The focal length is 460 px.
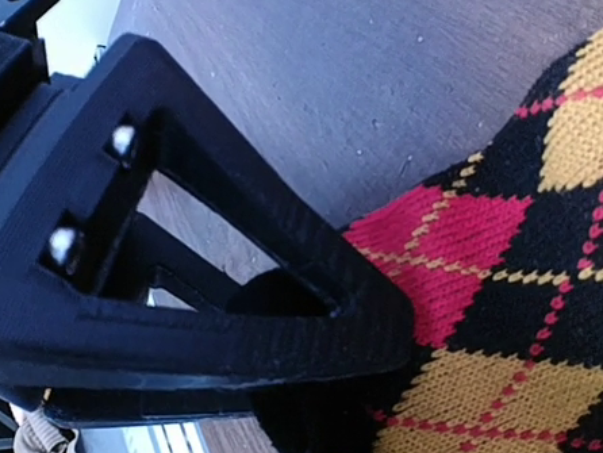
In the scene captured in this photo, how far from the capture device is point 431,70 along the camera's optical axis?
0.11 m

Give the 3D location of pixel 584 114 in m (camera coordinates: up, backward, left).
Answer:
(0.020, -0.069, -0.050)

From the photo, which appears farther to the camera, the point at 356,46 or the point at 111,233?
the point at 356,46

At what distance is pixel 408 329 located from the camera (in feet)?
0.29

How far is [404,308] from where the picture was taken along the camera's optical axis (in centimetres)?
9.0

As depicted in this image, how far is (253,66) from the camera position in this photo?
18.6cm

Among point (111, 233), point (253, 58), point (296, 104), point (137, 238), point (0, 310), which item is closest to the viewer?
point (0, 310)

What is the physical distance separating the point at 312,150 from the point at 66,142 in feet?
0.31

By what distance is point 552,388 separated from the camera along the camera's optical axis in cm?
7.0

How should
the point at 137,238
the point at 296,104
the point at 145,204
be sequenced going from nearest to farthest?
the point at 137,238 → the point at 296,104 → the point at 145,204

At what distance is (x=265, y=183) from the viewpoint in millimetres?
85

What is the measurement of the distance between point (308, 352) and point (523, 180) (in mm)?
51

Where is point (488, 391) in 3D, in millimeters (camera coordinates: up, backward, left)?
(-31, -78, -35)

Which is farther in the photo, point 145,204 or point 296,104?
point 145,204

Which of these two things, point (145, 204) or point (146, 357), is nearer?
point (146, 357)

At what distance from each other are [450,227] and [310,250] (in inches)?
1.19

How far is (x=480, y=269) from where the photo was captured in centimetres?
8.5

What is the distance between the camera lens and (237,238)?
18.5 centimetres

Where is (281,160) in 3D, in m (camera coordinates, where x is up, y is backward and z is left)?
(0.023, -0.162, 0.007)

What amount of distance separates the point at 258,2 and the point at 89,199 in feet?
0.51

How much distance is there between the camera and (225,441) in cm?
18.5

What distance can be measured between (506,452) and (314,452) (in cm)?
3.8

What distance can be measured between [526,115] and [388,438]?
71mm
